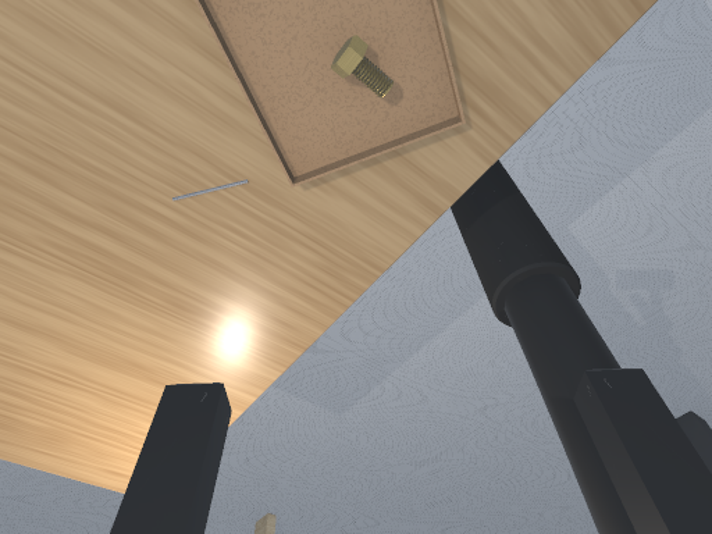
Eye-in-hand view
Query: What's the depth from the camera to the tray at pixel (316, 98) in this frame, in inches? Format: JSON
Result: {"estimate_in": 14.3}
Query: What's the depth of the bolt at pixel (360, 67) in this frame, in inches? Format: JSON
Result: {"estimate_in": 13.1}
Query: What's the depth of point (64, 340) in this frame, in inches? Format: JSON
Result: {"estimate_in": 20.0}
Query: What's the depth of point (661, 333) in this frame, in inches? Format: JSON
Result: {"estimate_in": 70.6}
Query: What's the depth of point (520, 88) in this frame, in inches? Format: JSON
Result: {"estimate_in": 14.5}
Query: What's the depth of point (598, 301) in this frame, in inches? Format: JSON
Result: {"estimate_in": 66.0}
